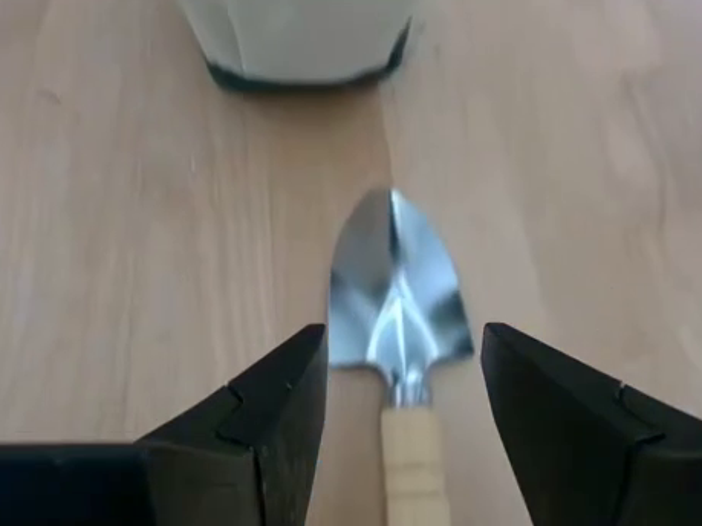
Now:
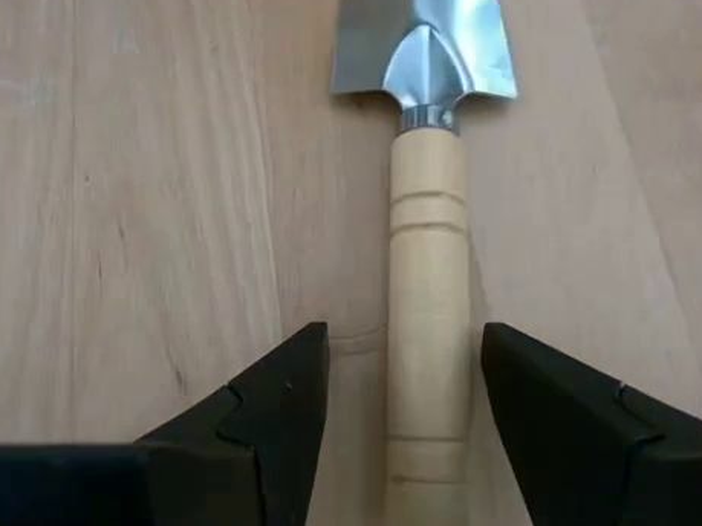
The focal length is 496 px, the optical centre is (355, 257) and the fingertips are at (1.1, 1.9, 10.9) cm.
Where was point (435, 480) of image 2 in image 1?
out of view
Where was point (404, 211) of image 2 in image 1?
[397, 480]
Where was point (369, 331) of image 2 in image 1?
out of view
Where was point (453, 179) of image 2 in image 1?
[432, 449]
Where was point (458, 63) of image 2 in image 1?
[426, 331]
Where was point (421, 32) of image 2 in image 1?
[395, 304]
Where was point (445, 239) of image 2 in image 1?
[432, 506]
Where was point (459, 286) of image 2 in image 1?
out of view
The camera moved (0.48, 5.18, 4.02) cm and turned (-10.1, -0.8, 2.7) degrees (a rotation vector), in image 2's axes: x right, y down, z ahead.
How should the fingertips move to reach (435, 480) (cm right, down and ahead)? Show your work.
In image 1: out of view, so can't triangulate
Depth: about 9.6 cm
Right of the camera = (x - centre x) * depth / focal length = (435 - 355) * 9.6 / 496 = 1.5 cm
Down from the camera = (y - centre y) * depth / focal length = (480 - 257) * 9.6 / 496 = 4.3 cm
Offset = (right, down, depth) - fingertips = (1.5, 4.3, 9.6) - (1.1, 1.9, 10.9) = (0.4, 2.4, -1.3) cm
Is that point where the fingertips would close? no
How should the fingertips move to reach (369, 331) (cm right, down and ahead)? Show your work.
In image 1: out of view, so can't triangulate
Depth: about 11.2 cm
Right of the camera = (x - centre x) * depth / focal length = (369 - 355) * 11.2 / 496 = 0.3 cm
Down from the camera = (y - centre y) * depth / focal length = (331 - 257) * 11.2 / 496 = 1.7 cm
Offset = (right, down, depth) - fingertips = (0.3, 1.7, 11.2) - (1.1, 1.9, 10.9) = (-0.8, -0.2, 0.3) cm
Is that point where the fingertips would close? yes
